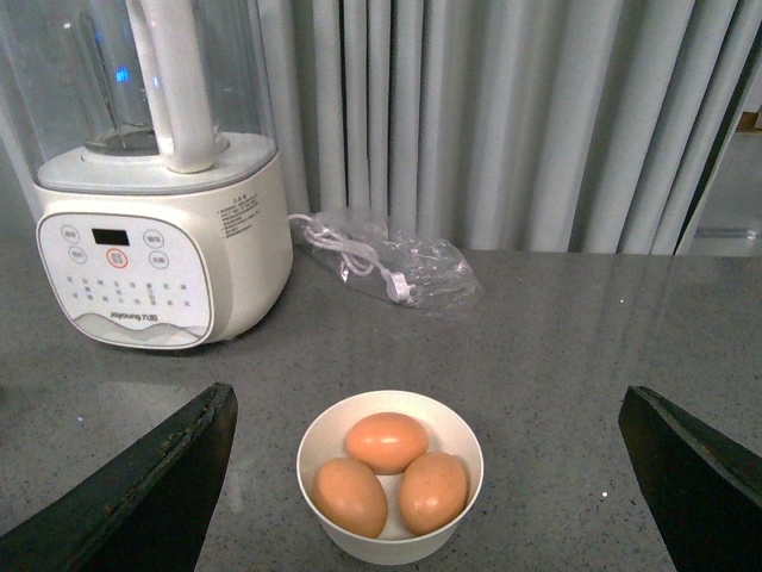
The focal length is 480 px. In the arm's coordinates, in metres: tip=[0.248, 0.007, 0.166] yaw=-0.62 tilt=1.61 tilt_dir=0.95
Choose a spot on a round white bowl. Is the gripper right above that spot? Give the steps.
Round white bowl: pixel (458, 435)
Going straight down, the gripper lands: below the image
Offset right in the image ≈ 0.040 m
Offset up in the image ≈ 0.163 m
Image right, in the arm's axes = (cos(yaw), sin(yaw)) = (cos(-0.62), sin(-0.62)) = (0.814, -0.581)
Image up, in the arm's axes = (-sin(yaw), cos(yaw)) = (0.581, 0.814)
Move = offset right × image right + offset up × image up = 0.040 × (0.814, -0.581) + 0.163 × (0.581, 0.814) = (0.127, 0.109) m
Target = tip + move = (0.248, 0.007) + (0.127, 0.109) = (0.375, 0.116) m
Distance to move = √(0.127² + 0.109²) = 0.167 m
Lined up (within 0.02 m)? 0.167 ≥ 0.02, so no
